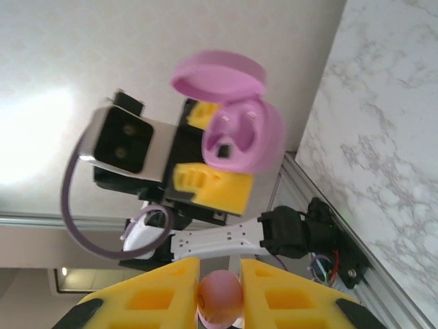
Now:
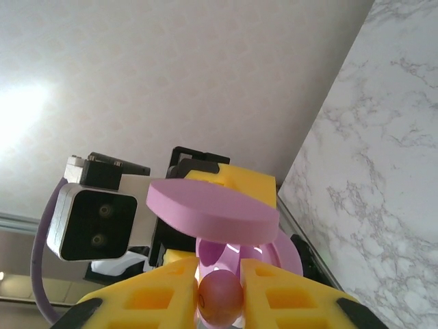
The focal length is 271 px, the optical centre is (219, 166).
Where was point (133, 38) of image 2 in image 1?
[126, 30]
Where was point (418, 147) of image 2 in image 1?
[426, 85]
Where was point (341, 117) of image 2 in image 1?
[347, 69]
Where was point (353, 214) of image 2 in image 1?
[367, 167]
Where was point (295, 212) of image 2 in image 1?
[313, 175]
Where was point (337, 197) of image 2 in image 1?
[351, 153]
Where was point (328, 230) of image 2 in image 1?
[345, 188]
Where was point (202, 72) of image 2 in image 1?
[199, 50]
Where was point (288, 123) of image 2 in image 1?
[295, 86]
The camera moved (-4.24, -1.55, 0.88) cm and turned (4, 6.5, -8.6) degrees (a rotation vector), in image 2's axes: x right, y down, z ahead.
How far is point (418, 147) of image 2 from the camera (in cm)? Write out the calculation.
Match in image 1: (426, 85)
Lens distortion: small
Without the rotation = (426, 85) rotated by (-4, -6.5, 8.6) degrees = (386, 137)
Parallax in x = 386 - 418 = -32 px
Pixels from centre = 386 - 219 = 167 px
Depth = (focal length * move right - pixels from centre * move ahead) / parallax = (271 * (-4.24) - 167 * 0.88) / (-32) = (-1149.04 - 146.96) / (-32) = -1296 / (-32) = 40.5 cm
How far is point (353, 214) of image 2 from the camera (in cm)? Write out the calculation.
Match in image 1: (367, 167)
Lens distortion: small
Without the rotation = (367, 167) rotated by (-4, -6.5, 8.6) degrees = (327, 204)
Parallax in x = 327 - 353 = -26 px
Pixels from centre = 327 - 219 = 108 px
Depth = (focal length * move right - pixels from centre * move ahead) / parallax = (271 * (-4.24) - 108 * 0.88) / (-26) = (-1149.04 - 95.04) / (-26) = -1244.08 / (-26) = 47.8 cm
